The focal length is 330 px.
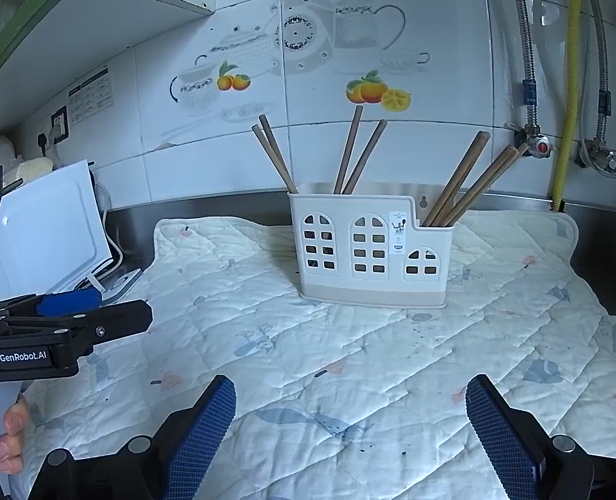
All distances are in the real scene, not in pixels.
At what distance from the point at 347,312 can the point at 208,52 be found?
505 millimetres

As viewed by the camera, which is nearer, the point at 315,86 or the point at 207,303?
the point at 207,303

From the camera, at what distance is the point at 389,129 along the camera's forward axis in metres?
0.48

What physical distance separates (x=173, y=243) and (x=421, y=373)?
0.53m

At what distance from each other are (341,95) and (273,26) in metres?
0.17

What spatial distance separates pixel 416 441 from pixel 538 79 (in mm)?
535

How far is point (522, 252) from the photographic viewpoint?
17.61 inches

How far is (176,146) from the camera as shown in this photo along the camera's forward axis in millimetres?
581

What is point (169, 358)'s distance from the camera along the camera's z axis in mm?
340

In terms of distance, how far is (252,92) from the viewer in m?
0.51

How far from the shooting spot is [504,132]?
1.386 feet

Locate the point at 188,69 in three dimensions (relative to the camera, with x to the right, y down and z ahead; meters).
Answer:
(-0.230, -0.341, 0.511)

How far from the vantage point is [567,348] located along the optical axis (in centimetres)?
26.1

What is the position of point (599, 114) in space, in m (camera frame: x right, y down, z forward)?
(0.440, -0.239, 0.319)

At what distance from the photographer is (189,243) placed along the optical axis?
606 millimetres

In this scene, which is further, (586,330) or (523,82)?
(523,82)

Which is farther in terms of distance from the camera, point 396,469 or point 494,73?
point 494,73

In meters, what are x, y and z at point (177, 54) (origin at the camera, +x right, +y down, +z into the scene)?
(-0.256, -0.377, 0.501)

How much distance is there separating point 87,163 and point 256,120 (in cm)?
37.8

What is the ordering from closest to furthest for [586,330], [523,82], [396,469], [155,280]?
[396,469] < [586,330] < [523,82] < [155,280]

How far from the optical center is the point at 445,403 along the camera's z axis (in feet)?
0.79

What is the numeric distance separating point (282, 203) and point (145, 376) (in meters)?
0.35

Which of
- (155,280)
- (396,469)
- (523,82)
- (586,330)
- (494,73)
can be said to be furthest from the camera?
(155,280)
